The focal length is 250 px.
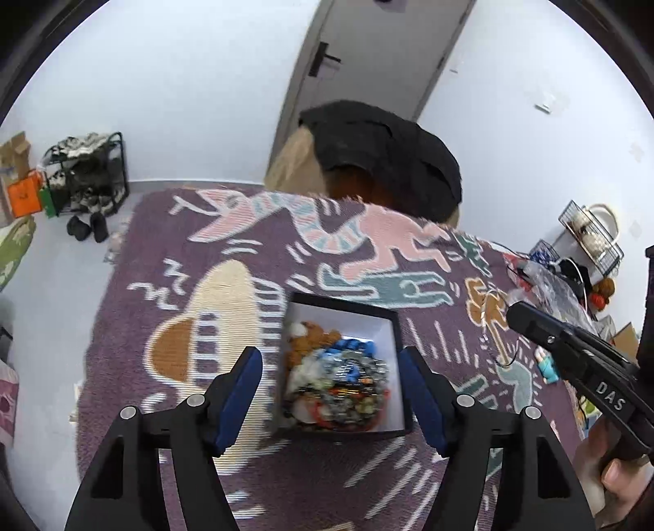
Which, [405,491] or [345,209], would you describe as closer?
[405,491]

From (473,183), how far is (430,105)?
700 millimetres

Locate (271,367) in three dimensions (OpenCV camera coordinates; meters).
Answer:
(-0.053, 0.077, 0.220)

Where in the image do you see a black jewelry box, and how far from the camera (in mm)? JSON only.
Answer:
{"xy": [390, 322], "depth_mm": 233}

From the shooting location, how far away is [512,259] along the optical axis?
0.59 metres

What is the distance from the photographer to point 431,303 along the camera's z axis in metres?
0.35

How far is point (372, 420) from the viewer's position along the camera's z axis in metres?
0.19

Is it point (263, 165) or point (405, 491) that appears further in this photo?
point (263, 165)

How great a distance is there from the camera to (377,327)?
240 mm

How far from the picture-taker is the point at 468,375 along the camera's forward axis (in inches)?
11.07

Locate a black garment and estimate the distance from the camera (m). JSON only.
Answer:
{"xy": [384, 159], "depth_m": 0.549}

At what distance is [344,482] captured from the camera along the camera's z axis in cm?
16.7

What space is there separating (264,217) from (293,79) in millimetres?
1278

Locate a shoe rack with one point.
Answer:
(85, 175)

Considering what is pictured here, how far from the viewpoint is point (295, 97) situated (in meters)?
1.15

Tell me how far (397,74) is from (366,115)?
1118mm

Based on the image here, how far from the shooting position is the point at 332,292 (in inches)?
11.90

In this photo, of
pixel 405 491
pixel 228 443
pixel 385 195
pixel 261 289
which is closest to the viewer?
pixel 228 443

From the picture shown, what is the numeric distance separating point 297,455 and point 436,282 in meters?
0.33

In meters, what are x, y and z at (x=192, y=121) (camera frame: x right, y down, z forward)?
(-0.807, -0.963, 1.090)
